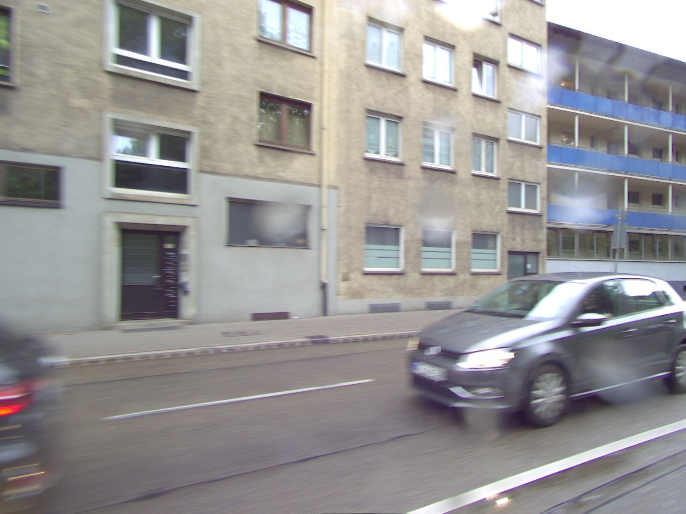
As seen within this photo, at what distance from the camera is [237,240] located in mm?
11562

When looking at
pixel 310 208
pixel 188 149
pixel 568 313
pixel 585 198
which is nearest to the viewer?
pixel 568 313

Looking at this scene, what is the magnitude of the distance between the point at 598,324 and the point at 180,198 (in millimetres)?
9401

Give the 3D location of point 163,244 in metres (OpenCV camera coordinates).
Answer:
(-4.45, -0.30, 10.76)

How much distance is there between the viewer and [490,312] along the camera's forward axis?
4.80m

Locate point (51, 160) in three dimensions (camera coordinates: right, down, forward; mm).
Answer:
(-6186, -1961, 9355)

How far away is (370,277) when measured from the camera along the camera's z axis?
43.8 ft

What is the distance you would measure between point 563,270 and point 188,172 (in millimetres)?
16667

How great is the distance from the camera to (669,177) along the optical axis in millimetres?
21861

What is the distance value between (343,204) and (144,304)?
19.7 feet

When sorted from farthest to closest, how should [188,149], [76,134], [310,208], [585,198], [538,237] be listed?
[585,198] → [538,237] → [310,208] → [188,149] → [76,134]

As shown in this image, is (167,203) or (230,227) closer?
(167,203)

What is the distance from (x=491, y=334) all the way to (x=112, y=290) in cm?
892

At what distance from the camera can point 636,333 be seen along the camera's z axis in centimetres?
464

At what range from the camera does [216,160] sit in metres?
11.1

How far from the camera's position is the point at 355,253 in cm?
1312

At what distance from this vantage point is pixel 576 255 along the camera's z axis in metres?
19.6

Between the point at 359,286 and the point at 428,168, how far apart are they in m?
4.68

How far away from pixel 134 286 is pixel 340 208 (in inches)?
232

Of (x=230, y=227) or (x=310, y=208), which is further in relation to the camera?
(x=310, y=208)

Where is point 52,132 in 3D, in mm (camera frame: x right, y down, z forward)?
(-6218, -2565, 9427)

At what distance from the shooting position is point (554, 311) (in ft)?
14.3

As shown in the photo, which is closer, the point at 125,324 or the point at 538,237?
the point at 125,324
